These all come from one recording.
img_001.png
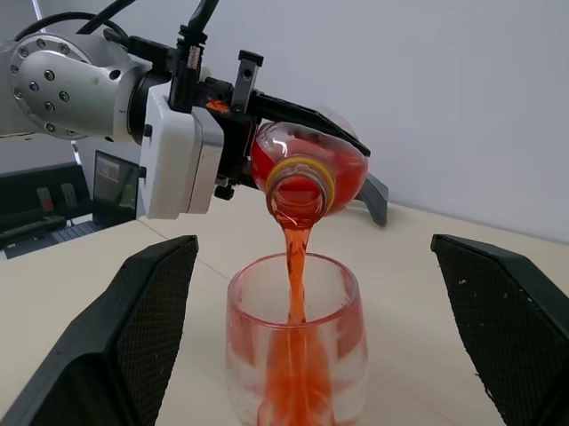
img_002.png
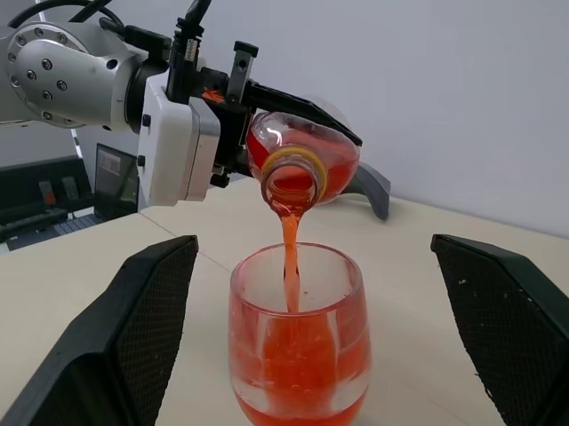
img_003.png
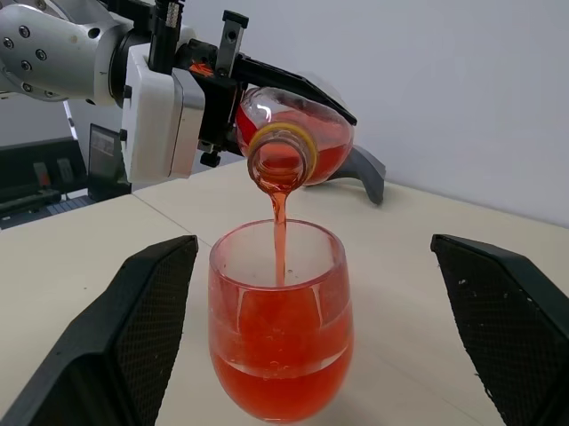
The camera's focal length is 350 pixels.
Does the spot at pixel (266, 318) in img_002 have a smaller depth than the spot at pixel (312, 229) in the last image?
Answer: Yep
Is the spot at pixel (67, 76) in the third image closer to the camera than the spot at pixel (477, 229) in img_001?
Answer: Yep
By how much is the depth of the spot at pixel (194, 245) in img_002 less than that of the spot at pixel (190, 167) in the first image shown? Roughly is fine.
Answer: 6 centimetres
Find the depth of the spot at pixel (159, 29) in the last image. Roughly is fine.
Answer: 16 centimetres
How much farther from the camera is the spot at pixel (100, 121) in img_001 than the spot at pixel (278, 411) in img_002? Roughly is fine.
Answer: 5 centimetres
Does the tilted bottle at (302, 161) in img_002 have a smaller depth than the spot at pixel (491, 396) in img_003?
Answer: Nope
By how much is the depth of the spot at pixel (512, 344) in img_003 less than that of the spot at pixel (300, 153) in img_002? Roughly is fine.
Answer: 9 centimetres
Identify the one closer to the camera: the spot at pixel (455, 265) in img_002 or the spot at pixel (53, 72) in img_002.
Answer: The spot at pixel (455, 265) in img_002
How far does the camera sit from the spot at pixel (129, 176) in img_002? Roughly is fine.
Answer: 92 centimetres
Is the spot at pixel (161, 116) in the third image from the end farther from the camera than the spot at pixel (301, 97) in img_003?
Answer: Nope
